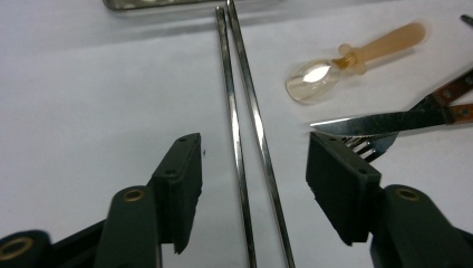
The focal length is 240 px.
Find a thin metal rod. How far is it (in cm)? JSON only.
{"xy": [233, 30], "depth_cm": 18.6}
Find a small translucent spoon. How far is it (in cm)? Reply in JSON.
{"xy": [314, 78], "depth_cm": 18.0}
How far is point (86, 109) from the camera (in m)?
0.149
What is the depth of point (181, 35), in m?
0.178
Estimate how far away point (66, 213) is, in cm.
12.9
